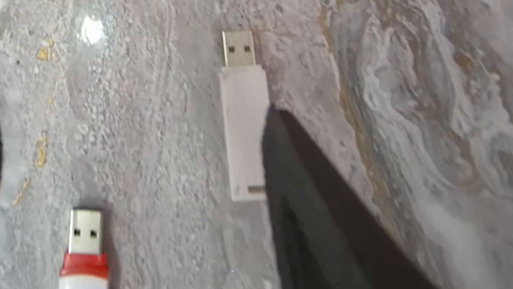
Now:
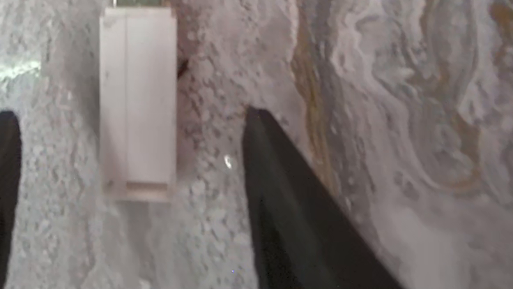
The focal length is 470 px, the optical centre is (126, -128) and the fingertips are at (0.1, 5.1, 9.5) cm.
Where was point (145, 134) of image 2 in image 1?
[245, 153]
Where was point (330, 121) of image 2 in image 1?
[372, 141]
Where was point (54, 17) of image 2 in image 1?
[188, 81]
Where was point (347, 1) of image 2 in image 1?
[365, 57]
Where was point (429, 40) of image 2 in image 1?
[422, 80]
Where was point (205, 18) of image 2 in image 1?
[281, 75]
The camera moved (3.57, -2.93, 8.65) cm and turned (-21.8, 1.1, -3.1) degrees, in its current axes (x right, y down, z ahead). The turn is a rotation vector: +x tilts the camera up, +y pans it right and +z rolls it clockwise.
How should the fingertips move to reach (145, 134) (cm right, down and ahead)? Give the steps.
Match in image 1: (245, 153)
Lens distortion: small
With the camera's turn undone = (245, 153) rotated by (21.8, -1.1, 3.1) degrees = (211, -49)
Parallax in y = -49 - 134 = -183 px
Pixels from centre = -49 - (-128) = 79 px
Depth = (focal length × move down - pixels from centre × move ahead) / parallax = (470 × (-2.93) - 79 × 8.65) / (-183) = (-1377.1 - 683.35) / (-183) = -2060.45 / (-183) = 11.3 cm
Right of the camera ≈ 0.4 cm
Down from the camera ≈ 5.9 cm
From the fingertips = (right, down, depth) - fingertips = (0.4, 5.9, 11.3) - (0.1, 5.1, 9.5) = (0.3, 0.8, 1.8) cm
Between the fingers? maybe
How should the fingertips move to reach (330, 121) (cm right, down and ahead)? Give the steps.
Match in image 1: (372, 141)
Lens distortion: small
With the camera's turn undone = (372, 141) rotated by (21.8, -1.1, 3.1) degrees = (322, -53)
Parallax in y = -53 - 121 = -174 px
Pixels from centre = -53 - (-128) = 75 px
Depth = (focal length × move down - pixels from centre × move ahead) / parallax = (470 × (-2.93) - 75 × 8.65) / (-174) = (-1377.1 - 648.75) / (-174) = -2025.85 / (-174) = 11.6 cm
Right of the camera ≈ 5.1 cm
Down from the camera ≈ 5.8 cm
From the fingertips = (right, down, depth) - fingertips = (5.1, 5.8, 11.6) - (0.1, 5.1, 9.5) = (5.0, 0.7, 2.1) cm
Between the fingers? no
